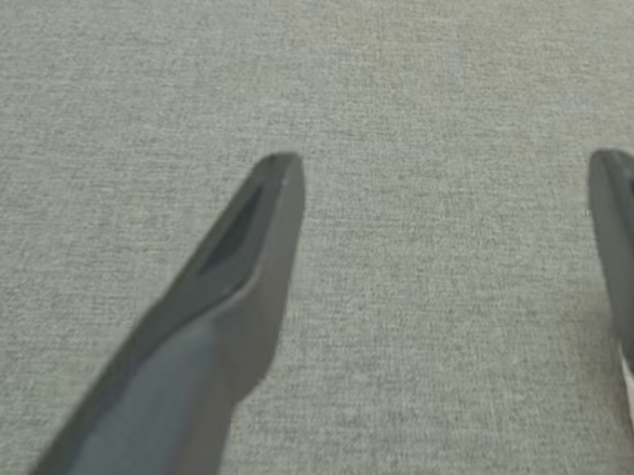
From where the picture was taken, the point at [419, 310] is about 8.5 inches away.
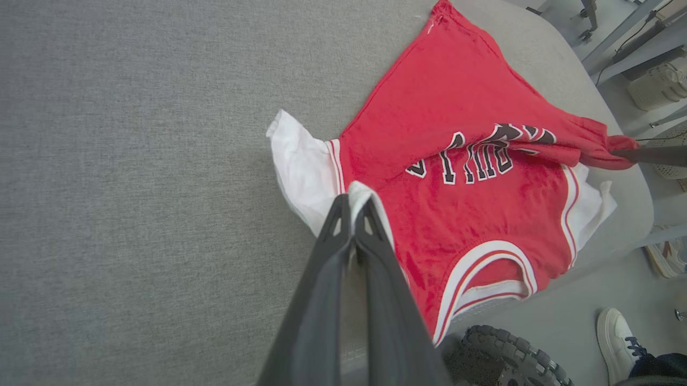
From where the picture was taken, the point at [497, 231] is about 10.2 inches away.
